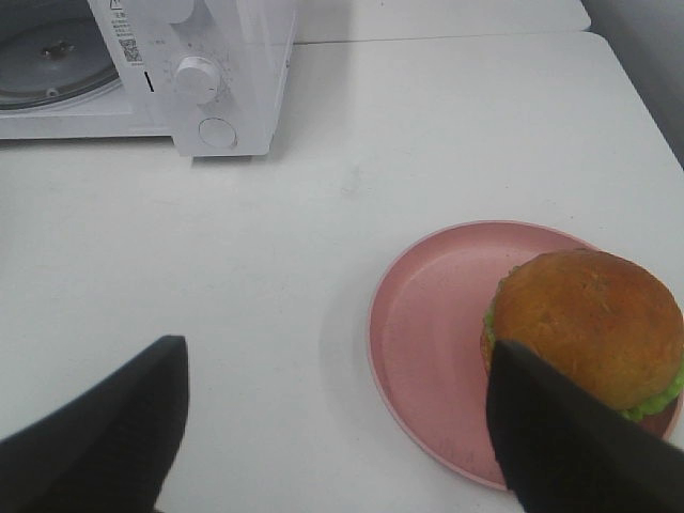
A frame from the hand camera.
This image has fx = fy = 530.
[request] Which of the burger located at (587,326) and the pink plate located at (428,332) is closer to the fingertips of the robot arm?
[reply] The burger.
